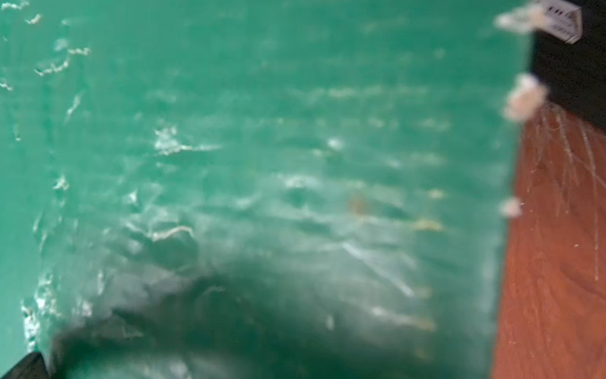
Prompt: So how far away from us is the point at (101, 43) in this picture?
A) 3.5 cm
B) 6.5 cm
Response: B

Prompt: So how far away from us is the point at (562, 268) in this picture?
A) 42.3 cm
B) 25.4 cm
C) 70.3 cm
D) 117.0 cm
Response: A

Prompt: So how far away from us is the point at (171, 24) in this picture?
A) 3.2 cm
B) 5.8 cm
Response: B

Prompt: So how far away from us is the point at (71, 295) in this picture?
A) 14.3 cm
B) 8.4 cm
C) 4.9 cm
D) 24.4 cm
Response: B

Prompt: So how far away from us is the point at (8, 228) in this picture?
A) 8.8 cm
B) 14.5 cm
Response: A

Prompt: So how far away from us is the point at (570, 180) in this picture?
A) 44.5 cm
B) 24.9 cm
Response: A

